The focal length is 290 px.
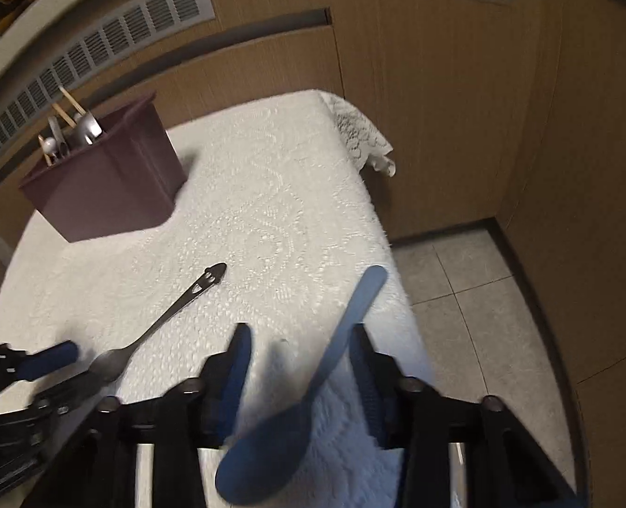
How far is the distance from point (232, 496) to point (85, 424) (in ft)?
0.319

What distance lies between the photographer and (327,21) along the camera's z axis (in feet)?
1.004

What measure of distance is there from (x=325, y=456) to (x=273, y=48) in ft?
1.460

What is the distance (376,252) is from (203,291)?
12.2cm

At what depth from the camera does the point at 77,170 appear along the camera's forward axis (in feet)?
0.582

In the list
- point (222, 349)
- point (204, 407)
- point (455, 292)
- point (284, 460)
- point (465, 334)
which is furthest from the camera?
point (455, 292)

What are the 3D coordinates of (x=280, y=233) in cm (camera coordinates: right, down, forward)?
(-2.4, -1.5, 21.2)

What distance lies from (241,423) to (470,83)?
56.8 cm

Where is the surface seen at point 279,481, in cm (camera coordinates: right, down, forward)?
(-1.5, 11.5, 11.1)

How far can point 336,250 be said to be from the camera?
0.195 metres

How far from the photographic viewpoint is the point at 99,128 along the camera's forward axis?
20.6cm

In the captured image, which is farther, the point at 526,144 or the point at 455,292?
the point at 455,292

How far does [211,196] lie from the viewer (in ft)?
0.830

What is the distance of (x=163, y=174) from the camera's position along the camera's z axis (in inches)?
9.29

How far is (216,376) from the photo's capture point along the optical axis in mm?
82

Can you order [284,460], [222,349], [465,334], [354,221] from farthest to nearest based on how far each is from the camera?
[465,334] > [354,221] > [222,349] > [284,460]

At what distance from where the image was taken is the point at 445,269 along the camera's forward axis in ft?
2.434

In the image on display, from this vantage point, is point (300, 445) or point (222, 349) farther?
point (222, 349)

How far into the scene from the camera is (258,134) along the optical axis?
310 mm

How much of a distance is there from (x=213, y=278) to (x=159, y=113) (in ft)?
1.112

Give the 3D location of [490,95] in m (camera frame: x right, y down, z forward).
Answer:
(0.339, -0.297, 0.403)

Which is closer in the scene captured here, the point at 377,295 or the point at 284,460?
the point at 284,460

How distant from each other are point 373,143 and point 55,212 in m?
0.434
